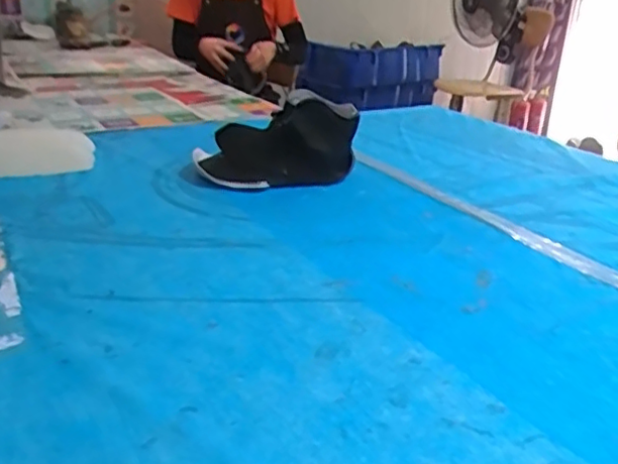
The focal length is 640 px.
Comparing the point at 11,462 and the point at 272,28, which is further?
the point at 272,28

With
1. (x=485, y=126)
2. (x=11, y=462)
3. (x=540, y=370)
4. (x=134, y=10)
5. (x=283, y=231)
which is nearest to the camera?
(x=11, y=462)

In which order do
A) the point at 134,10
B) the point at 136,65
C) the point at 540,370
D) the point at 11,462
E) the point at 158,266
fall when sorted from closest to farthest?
the point at 11,462 < the point at 540,370 < the point at 158,266 < the point at 136,65 < the point at 134,10

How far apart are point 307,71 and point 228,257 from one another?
1.986m

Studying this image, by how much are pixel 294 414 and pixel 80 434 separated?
16.3 cm

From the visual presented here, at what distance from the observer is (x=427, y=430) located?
495 millimetres

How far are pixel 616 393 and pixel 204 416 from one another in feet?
1.142

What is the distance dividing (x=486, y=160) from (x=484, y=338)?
65.4cm

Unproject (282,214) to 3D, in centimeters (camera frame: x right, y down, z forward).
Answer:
(-3.9, -2.5, 92.0)

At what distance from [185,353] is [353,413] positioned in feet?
0.551

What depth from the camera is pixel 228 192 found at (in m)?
0.990

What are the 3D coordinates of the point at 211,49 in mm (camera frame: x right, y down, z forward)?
(-323, -604, 2112)

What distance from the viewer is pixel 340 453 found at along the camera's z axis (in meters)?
0.469

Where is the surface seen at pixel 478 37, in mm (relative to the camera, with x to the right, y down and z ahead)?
(721, -829, 2718)

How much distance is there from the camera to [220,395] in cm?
53.0

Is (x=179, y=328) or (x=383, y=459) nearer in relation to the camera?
(x=383, y=459)

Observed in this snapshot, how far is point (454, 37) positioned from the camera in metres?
2.770

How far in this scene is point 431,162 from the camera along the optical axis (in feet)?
3.900

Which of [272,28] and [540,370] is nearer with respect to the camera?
[540,370]

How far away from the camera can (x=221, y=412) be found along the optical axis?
1.673 feet

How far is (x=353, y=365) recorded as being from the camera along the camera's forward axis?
570mm

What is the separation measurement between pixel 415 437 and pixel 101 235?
543mm

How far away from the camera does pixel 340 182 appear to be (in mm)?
1041
